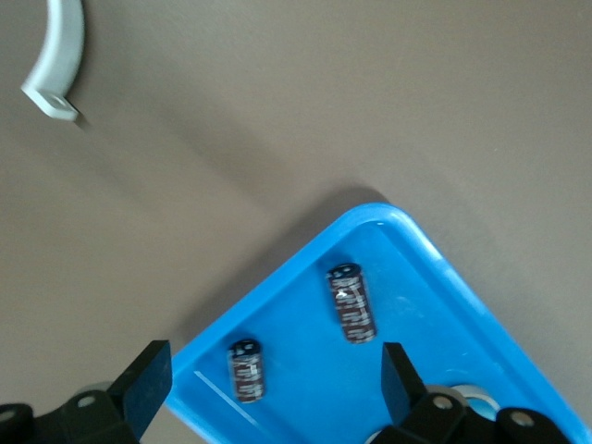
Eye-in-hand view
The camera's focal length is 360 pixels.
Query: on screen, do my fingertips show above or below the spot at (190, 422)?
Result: above
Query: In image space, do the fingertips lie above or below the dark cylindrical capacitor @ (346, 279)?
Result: below
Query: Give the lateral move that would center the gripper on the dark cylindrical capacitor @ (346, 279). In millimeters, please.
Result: 46mm to the right
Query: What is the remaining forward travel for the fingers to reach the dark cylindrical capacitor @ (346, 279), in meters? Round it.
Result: approximately 0.11m
